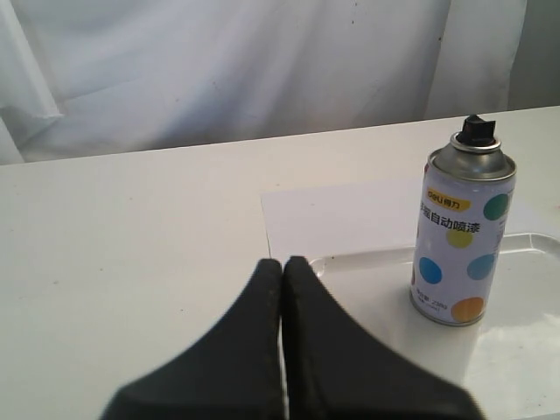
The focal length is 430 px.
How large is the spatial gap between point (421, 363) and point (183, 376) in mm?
309

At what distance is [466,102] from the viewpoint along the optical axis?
0.899 meters

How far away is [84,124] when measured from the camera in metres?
0.849

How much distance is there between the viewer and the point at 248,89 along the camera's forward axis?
85.6 centimetres

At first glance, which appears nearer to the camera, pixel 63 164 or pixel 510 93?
pixel 63 164

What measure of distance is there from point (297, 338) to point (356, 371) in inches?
0.79

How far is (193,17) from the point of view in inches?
30.69

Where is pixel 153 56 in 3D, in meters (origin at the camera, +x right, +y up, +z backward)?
(-0.231, 0.248, -0.801)

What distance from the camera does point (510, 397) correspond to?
0.978ft

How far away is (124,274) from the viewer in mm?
434

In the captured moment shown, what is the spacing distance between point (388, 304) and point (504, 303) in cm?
9.7

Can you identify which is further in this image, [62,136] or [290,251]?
[62,136]

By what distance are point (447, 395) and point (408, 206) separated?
47.6 cm

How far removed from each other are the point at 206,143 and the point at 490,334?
2.175ft

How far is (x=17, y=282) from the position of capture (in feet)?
1.426

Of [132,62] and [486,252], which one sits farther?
[132,62]

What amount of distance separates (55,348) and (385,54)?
0.764m

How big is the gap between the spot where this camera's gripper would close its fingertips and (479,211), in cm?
21.6

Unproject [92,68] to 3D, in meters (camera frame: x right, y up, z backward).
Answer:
(-0.344, 0.225, -0.802)

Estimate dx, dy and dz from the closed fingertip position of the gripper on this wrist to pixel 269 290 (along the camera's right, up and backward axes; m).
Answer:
(-0.004, 0.010, 0.024)

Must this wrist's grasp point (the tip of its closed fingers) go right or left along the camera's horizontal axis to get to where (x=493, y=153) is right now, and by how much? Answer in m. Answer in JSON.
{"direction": "right", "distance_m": 0.138}

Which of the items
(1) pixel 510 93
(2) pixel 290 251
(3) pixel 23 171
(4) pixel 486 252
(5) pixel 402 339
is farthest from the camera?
(1) pixel 510 93

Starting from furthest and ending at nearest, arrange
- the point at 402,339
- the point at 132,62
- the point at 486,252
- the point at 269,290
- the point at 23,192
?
the point at 132,62 > the point at 23,192 > the point at 402,339 > the point at 486,252 > the point at 269,290

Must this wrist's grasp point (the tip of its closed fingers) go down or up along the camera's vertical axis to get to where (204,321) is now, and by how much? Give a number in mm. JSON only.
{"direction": "down", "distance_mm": 82}

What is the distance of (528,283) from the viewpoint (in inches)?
15.34

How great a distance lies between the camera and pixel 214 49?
0.805m

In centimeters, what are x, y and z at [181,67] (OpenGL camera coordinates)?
(-18.2, 23.0, -81.3)
